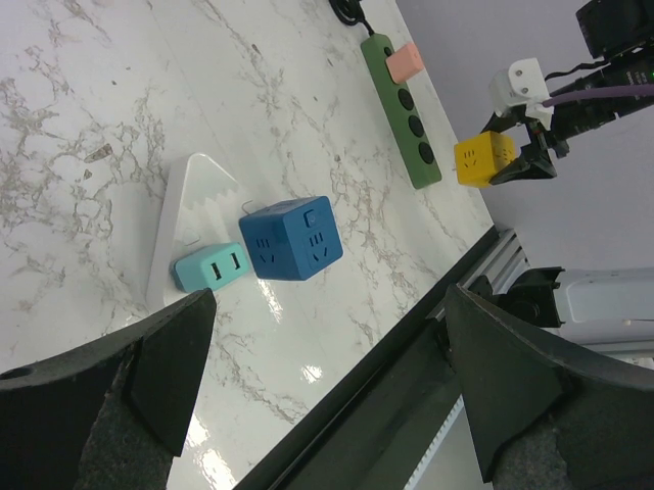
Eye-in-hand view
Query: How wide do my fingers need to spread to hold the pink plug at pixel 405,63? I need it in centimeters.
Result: Maybe 4.9 cm.
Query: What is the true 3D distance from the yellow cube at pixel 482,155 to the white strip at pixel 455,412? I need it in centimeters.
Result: About 35.5 cm, straight-line.
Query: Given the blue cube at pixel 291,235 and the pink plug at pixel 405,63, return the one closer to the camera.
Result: Looks like the blue cube.
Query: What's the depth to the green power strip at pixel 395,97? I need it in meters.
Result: That's 0.611 m.
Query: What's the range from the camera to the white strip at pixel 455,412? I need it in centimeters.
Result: About 55.4 cm.
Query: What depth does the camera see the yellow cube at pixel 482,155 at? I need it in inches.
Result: Roughly 21.0 in from the viewpoint.
